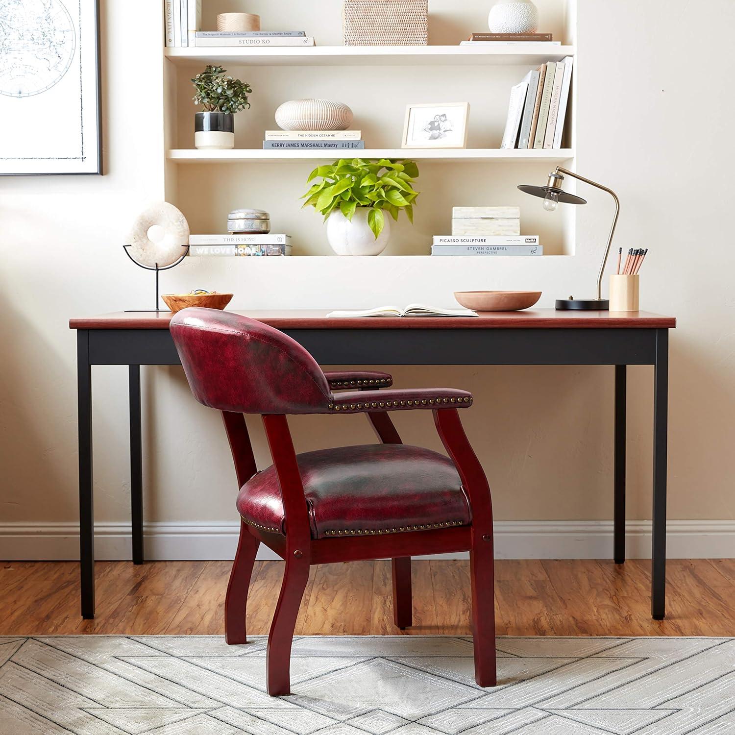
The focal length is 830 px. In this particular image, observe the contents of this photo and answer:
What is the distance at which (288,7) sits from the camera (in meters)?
2.75

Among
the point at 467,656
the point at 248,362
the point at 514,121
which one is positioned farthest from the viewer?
the point at 514,121

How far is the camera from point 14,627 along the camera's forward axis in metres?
2.11

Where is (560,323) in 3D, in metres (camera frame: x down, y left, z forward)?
(-0.11, -0.48, 2.06)

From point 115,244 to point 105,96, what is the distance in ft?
1.51

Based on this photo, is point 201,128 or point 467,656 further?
point 201,128

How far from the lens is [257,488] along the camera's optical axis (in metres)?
1.75

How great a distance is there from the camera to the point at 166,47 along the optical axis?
2.60m

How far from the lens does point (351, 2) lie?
103 inches

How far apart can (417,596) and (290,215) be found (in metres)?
1.32

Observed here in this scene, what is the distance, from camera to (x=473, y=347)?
2086 mm

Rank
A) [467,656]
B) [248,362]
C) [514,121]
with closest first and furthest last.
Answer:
[248,362]
[467,656]
[514,121]

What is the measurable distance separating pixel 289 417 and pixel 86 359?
794mm

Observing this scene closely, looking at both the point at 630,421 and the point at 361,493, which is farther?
the point at 630,421

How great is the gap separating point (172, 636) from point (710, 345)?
1.84m

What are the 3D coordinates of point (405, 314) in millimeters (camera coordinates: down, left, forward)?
(-136, -98, 2141)

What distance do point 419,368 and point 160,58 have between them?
1.27m

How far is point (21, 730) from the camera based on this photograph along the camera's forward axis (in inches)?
62.8

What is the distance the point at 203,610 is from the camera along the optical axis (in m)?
2.23

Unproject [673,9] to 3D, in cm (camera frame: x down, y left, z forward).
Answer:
(-111, -95, 256)

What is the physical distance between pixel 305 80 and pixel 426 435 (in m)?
1.25

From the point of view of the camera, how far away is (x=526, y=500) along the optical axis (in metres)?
2.74

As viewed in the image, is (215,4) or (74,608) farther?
(215,4)
